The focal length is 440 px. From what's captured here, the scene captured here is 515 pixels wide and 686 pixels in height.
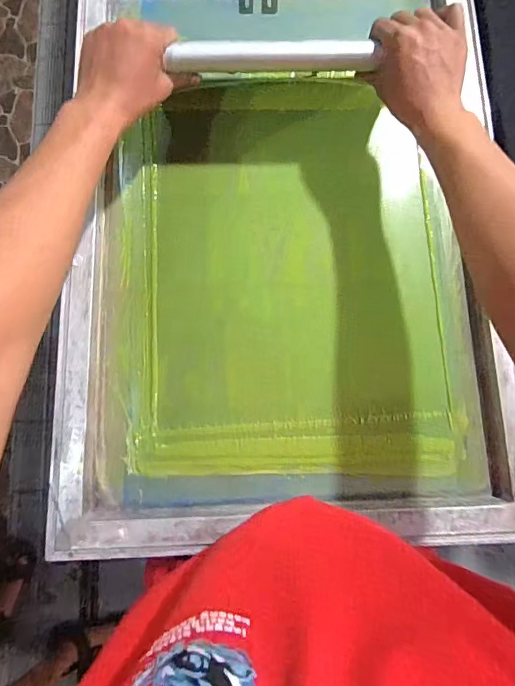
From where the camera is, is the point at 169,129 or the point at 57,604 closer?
the point at 169,129

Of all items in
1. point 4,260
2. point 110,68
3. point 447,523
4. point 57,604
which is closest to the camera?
point 4,260

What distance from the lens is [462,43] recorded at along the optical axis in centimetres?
35.4

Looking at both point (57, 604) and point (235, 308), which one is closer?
point (235, 308)

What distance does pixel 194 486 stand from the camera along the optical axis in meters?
0.526

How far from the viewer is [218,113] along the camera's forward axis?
0.500m

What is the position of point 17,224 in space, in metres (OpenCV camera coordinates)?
(-0.171, -0.087, 0.300)

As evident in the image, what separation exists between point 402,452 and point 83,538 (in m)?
0.347

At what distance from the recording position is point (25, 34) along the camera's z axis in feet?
4.725

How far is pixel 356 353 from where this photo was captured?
0.520m

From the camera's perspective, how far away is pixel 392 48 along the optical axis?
1.179 ft

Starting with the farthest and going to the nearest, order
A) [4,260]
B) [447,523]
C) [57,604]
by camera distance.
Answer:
[57,604] → [447,523] → [4,260]

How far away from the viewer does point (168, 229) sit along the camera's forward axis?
1.695ft

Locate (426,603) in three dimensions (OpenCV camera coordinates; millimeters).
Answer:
(102, 149, 306)

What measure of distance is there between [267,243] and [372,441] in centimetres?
25.3

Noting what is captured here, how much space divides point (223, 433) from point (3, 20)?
1874 mm

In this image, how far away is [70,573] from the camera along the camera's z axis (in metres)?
1.466

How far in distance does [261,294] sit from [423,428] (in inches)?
9.24

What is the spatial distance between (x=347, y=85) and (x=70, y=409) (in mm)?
508

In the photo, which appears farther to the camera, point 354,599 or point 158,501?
point 158,501

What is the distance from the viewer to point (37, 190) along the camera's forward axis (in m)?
0.311

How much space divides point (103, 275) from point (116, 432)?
0.586 ft

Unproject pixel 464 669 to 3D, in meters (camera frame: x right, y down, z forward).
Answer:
(0.104, 0.155, 0.261)
